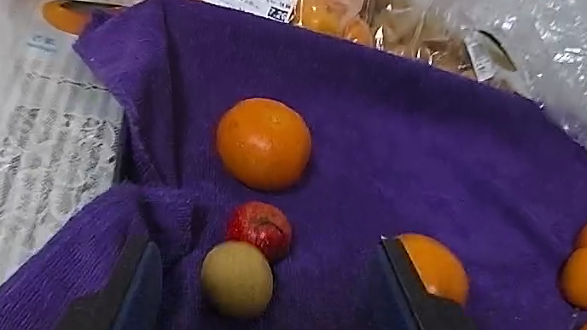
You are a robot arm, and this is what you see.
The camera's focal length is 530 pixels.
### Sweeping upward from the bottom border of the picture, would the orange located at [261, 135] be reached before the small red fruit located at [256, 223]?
No

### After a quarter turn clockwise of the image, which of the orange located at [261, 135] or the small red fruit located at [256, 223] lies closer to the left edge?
The small red fruit

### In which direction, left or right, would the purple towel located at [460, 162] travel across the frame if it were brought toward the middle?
Left

